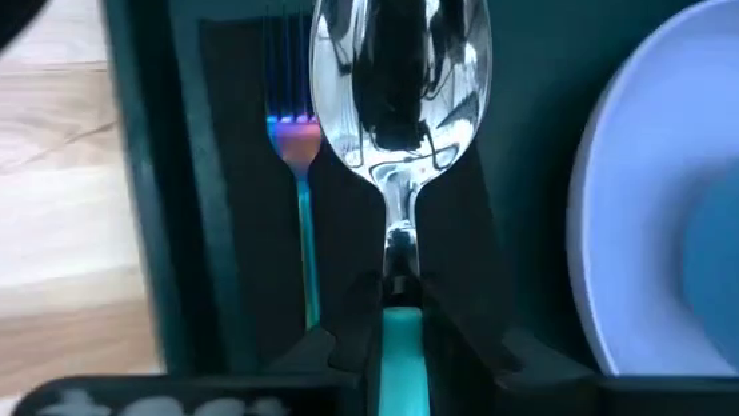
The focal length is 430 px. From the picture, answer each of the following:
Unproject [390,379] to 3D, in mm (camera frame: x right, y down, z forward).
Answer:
(5, 38, 95)

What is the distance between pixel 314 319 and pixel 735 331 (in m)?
0.188

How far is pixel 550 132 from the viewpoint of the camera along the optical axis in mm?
235

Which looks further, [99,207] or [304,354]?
[99,207]

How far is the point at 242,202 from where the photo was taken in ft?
0.637

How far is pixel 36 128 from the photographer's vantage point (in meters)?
0.179

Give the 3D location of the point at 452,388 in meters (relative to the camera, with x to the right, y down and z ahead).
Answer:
(0.016, 0.034, 0.081)

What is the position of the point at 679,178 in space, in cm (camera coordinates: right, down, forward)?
(17.9, -1.7, 24.9)

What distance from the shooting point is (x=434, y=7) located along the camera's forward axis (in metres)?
0.099

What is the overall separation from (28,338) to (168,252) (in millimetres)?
68

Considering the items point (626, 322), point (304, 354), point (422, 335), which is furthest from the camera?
point (626, 322)

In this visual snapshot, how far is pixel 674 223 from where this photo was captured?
244 millimetres

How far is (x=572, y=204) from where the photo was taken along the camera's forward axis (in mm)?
202

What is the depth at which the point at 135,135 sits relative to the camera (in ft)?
0.569

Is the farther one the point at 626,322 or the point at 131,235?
the point at 626,322

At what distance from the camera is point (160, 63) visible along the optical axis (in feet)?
0.609

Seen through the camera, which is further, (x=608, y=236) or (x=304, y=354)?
(x=608, y=236)

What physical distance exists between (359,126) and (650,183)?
0.702ft

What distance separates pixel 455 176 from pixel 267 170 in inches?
3.63

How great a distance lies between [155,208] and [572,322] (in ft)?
0.699

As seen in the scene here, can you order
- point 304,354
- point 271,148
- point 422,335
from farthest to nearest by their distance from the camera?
point 271,148 > point 422,335 > point 304,354

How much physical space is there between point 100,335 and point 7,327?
3.5cm

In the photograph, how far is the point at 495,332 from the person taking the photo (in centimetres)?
7.2
